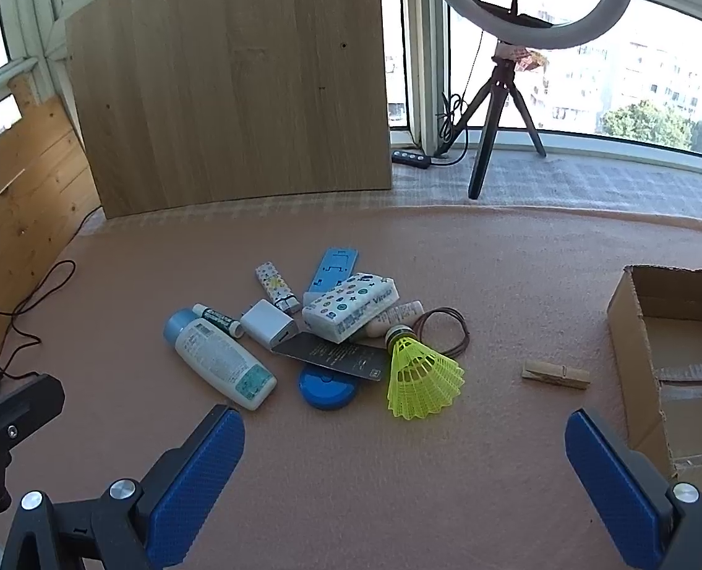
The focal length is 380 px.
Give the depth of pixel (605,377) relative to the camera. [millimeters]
It's 273 millimeters away.
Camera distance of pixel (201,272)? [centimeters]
Its depth is about 46.1 centimeters.
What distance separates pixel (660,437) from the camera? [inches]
I'd say 6.9 inches.
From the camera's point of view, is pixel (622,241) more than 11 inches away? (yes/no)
yes
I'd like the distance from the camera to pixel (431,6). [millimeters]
The depth is 415 millimeters.
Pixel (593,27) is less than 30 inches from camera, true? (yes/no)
yes
